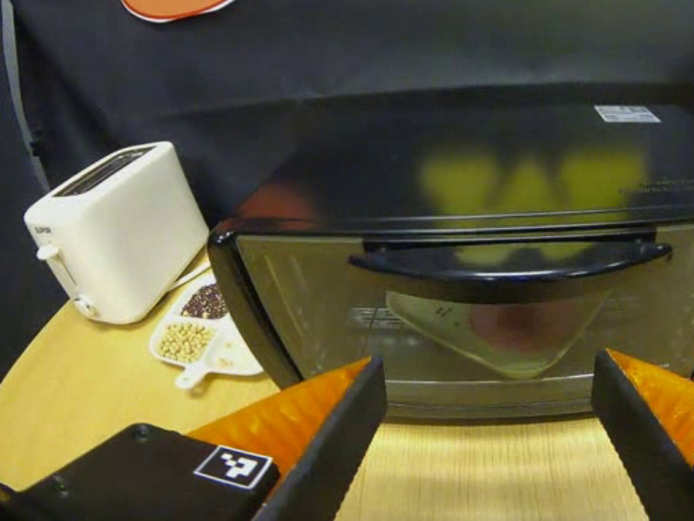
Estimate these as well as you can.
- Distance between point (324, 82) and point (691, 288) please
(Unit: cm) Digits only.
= 45.9
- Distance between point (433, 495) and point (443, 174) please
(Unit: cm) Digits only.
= 22.8
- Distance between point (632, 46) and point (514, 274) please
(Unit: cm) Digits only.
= 44.9
